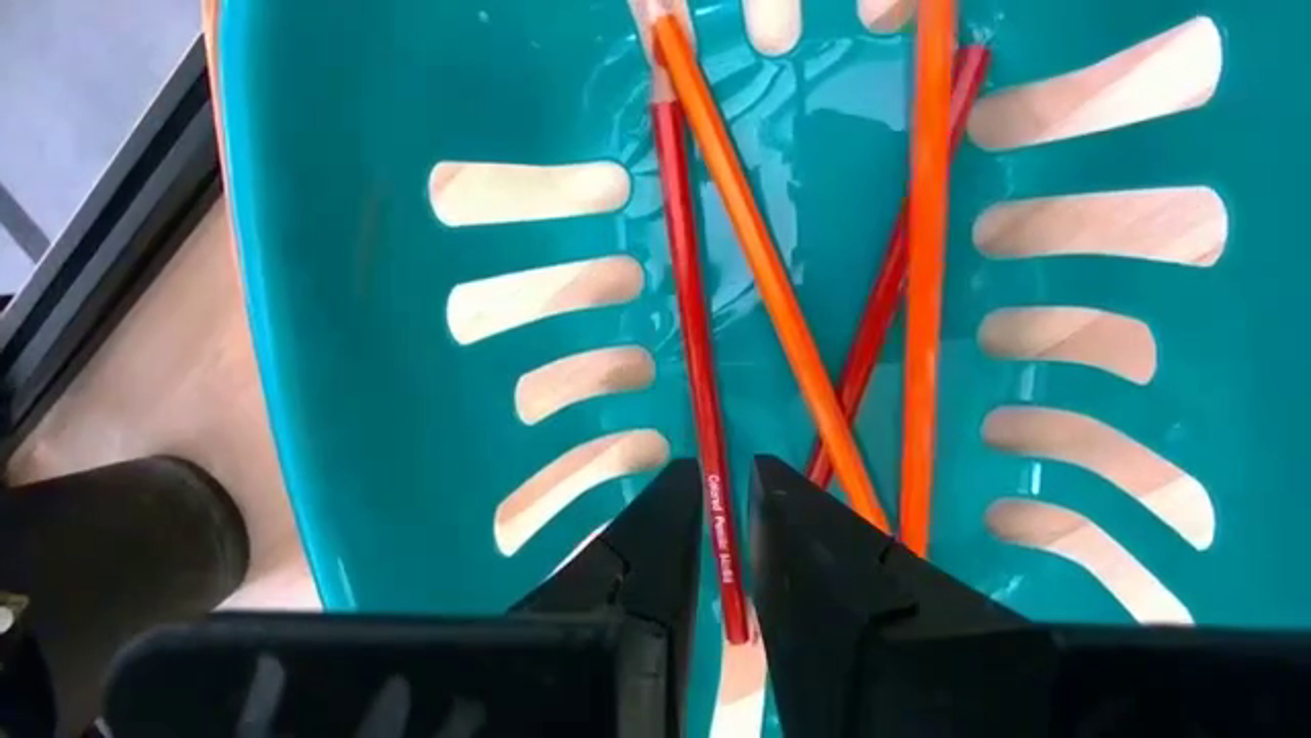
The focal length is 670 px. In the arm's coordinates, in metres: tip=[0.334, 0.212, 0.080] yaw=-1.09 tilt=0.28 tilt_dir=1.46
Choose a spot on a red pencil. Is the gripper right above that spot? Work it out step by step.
Red pencil: at (971, 58)
Going straight down, the gripper lands at: (765, 388)
Error right in the picture ≈ 0.047 m
Error up in the picture ≈ 0.083 m
Picture right, in the arm's axes = (cos(yaw), sin(yaw)) = (cos(-1.09), sin(-1.09)) = (0.462, -0.887)
Picture up, in the arm's axes = (-sin(yaw), cos(yaw)) = (0.887, 0.462)
Move = error right * picture right + error up * picture up = 0.047 * (0.462, -0.887) + 0.083 * (0.887, 0.462) = (0.095, -0.003) m
Goal = tip + move = (0.334, 0.212) + (0.095, -0.003) = (0.429, 0.209) m
Distance to move = sqrt(0.095^2 + (-0.003)^2) = 0.095 m
Lined up (within 0.02 m)? 0.095 >= 0.02, so no
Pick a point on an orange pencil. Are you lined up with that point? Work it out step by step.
Orange pencil: at (677, 54)
Going straight down, the gripper lands at: (765, 388)
Error right in the picture ≈ -0.022 m
Error up in the picture ≈ 0.087 m
Picture right, in the arm's axes = (cos(yaw), sin(yaw)) = (cos(-1.09), sin(-1.09)) = (0.462, -0.887)
Picture up, in the arm's axes = (-sin(yaw), cos(yaw)) = (0.887, 0.462)
Move = error right * picture right + error up * picture up = -0.022 * (0.462, -0.887) + 0.087 * (0.887, 0.462) = (0.067, 0.060) m
Goal = tip + move = (0.334, 0.212) + (0.067, 0.060) = (0.401, 0.272) m
Distance to move = sqrt(0.067^2 + 0.060^2) = 0.090 m
Lined up (within 0.02 m)? 0.090 >= 0.02, so no
